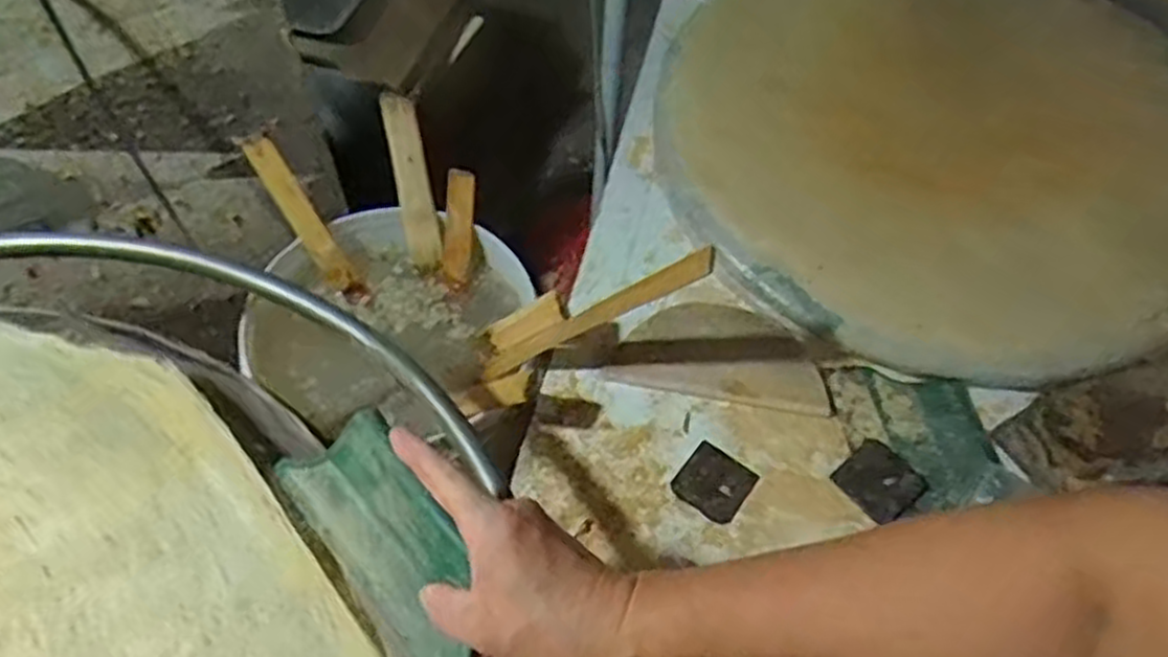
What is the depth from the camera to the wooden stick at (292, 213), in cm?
84.6
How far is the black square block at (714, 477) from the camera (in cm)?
74.8
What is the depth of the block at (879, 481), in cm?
74.6
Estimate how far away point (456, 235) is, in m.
0.872
